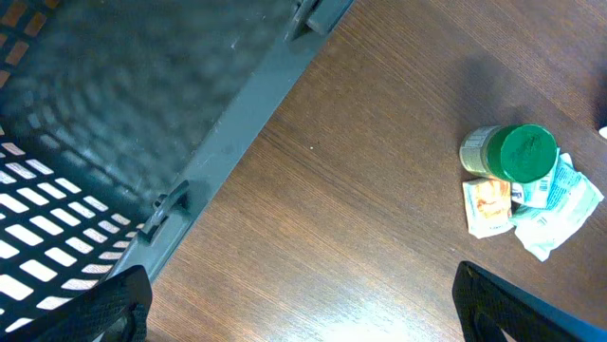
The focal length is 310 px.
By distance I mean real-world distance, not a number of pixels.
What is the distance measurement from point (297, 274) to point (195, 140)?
0.730 feet

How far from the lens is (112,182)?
1.199 ft

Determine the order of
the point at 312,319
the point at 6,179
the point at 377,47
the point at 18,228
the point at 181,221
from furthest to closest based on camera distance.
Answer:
the point at 312,319
the point at 377,47
the point at 6,179
the point at 18,228
the point at 181,221

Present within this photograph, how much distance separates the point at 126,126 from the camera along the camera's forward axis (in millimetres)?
360

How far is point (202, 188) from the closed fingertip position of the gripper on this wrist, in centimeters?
6.6

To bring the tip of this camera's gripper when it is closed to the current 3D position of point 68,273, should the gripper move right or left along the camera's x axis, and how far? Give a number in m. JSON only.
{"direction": "left", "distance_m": 0.188}

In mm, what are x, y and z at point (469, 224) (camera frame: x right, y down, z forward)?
(225, 73, 419)

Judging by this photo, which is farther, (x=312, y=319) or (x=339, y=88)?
(x=312, y=319)

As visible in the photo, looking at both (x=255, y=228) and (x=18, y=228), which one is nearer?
(x=18, y=228)

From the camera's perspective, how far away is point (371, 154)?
41.4cm

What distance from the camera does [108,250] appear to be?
0.291 meters

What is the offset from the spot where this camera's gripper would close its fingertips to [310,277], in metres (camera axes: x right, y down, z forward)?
(0.009, 0.113, 0.331)

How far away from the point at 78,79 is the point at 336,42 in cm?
31.1

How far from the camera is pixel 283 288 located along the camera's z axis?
42.5 centimetres

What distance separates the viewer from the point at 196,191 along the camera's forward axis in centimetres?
13.6

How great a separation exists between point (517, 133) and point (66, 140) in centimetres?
51.3

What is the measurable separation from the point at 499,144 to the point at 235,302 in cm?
38.5

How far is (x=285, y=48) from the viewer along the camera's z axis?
0.132 m

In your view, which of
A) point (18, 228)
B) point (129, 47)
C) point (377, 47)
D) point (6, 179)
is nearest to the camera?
point (18, 228)

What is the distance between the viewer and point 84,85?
352 mm

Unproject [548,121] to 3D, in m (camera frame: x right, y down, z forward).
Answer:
(0.339, -0.070, 0.424)

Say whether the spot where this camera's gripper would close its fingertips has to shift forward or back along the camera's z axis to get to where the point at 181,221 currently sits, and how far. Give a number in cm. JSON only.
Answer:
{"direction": "forward", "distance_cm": 3.5}

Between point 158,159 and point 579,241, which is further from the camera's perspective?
point 579,241

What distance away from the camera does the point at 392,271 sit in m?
0.432

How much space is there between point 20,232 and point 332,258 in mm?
331

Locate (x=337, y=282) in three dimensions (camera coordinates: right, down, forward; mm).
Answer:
(45, 155, 429)

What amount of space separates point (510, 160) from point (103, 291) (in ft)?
1.262
